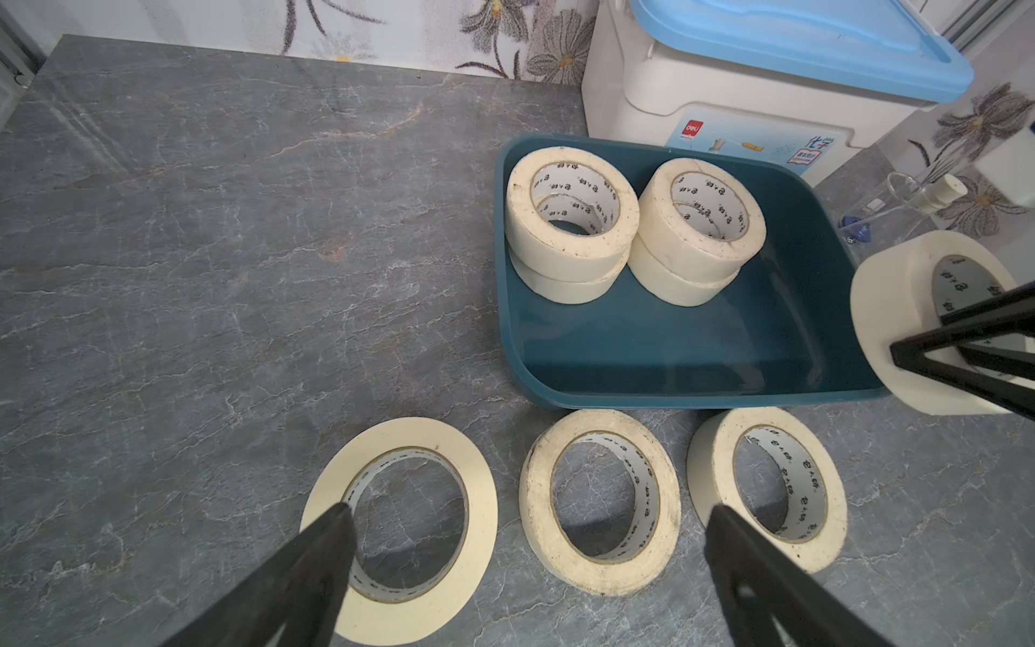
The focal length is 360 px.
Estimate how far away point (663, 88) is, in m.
0.316
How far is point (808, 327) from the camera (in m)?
0.386
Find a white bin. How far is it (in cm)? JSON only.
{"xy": [799, 86], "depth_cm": 31.9}
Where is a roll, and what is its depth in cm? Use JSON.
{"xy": [620, 571], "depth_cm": 23.2}
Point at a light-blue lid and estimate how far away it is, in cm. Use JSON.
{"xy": [860, 43], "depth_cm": 31.6}
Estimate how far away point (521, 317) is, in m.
0.333
